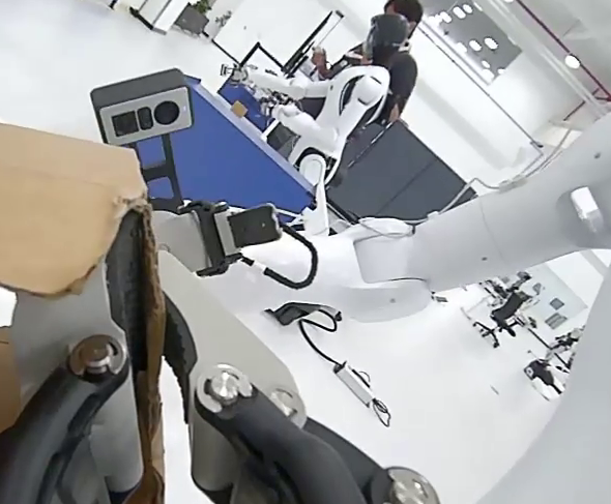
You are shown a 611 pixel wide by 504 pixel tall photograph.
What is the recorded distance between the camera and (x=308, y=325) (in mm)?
3155

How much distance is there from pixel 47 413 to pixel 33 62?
3750 millimetres

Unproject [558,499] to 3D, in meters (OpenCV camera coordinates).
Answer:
(0.161, 0.159, 0.357)

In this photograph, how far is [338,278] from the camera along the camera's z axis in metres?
0.54

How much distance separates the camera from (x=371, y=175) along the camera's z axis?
15.206 ft

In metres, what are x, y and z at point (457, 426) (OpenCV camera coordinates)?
(1.031, 1.215, 3.768)

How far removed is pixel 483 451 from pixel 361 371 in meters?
1.19

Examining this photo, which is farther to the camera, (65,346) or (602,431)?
(602,431)

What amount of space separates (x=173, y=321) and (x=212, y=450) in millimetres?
27

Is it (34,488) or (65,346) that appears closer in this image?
(34,488)

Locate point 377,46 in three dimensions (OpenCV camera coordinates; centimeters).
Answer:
(34.0, -99.2, 253.2)

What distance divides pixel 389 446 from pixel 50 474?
292.2 cm

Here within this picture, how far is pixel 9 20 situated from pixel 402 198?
11.739 feet

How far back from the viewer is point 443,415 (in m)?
3.78

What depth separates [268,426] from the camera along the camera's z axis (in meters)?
0.08

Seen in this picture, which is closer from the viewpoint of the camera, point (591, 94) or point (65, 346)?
point (65, 346)

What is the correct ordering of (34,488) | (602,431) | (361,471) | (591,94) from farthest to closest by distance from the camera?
(591,94) → (602,431) → (361,471) → (34,488)

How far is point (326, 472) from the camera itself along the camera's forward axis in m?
0.08

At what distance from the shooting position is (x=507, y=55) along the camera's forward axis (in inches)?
332.45

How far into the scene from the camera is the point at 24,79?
278.4cm

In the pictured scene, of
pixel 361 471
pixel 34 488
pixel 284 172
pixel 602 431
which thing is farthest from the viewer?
pixel 284 172

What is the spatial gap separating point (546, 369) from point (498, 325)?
65.8 cm

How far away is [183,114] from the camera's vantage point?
32.2cm
